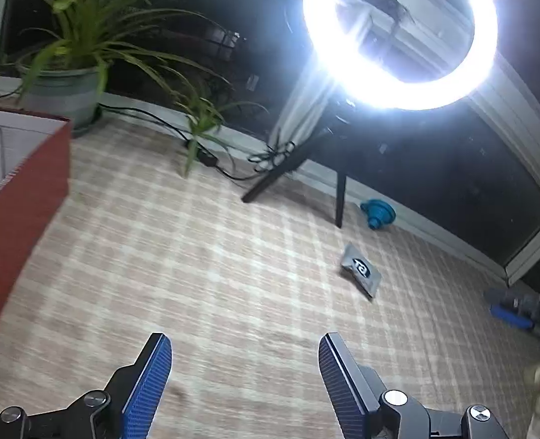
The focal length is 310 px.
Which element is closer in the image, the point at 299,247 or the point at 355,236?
the point at 299,247

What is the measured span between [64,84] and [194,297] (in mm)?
339

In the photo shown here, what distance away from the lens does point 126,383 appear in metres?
0.07

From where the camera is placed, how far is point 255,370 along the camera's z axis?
0.26 metres

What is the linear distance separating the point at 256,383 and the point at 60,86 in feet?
1.44

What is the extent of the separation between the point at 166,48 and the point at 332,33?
0.987 ft

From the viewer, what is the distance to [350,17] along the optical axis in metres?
0.39

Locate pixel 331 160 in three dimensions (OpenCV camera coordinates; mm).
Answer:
(128, -123, 617)

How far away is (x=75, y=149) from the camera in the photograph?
0.38 meters

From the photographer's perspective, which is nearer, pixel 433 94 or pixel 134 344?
pixel 134 344

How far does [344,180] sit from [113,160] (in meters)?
0.34

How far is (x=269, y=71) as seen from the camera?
499 millimetres

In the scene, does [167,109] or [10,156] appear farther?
[167,109]

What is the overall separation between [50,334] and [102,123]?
39.1 cm

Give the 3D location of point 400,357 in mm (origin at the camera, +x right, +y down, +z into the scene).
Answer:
(176, 174, 346)

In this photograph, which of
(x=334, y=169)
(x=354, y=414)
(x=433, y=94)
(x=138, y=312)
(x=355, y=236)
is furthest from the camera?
(x=334, y=169)

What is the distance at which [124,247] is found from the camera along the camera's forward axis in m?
0.29

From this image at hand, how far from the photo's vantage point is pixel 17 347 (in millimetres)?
166

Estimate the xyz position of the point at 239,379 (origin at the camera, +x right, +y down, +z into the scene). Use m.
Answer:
(-0.026, 0.140, 0.241)

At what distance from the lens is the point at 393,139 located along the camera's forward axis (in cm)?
58.2

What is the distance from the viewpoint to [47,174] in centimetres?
23.4

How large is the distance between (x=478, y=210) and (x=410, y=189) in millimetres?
243

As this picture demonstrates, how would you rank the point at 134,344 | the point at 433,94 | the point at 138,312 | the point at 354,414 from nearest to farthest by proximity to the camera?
1. the point at 354,414
2. the point at 134,344
3. the point at 138,312
4. the point at 433,94
